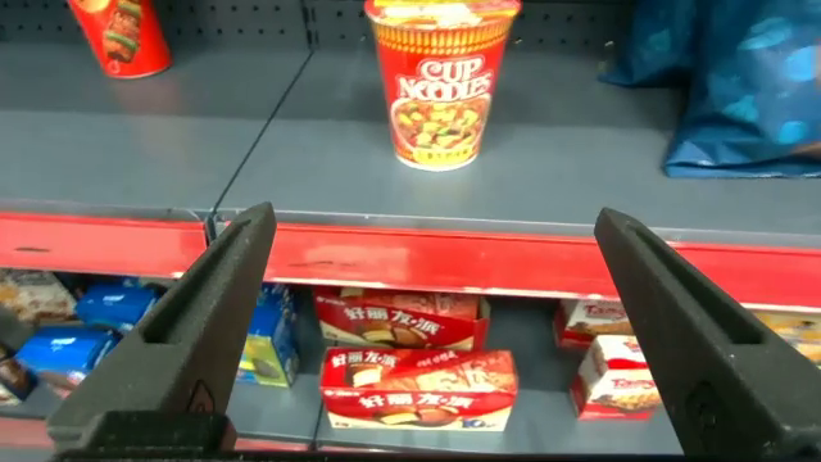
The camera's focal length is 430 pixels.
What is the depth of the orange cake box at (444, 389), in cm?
51.6
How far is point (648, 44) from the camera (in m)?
0.388
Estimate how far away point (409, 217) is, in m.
0.274
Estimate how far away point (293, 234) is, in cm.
27.5
